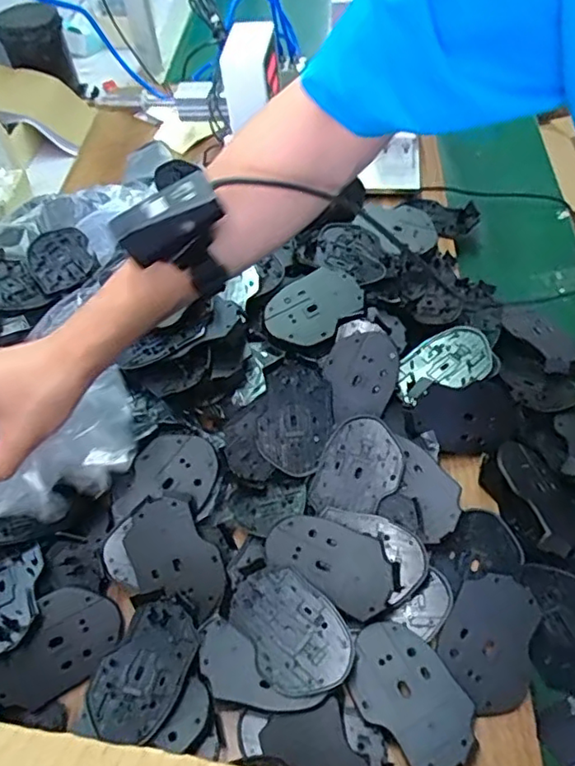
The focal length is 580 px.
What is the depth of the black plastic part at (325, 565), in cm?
50.1
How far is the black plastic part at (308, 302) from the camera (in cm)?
62.9
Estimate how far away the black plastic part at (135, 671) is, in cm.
47.3
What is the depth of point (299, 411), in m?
0.582
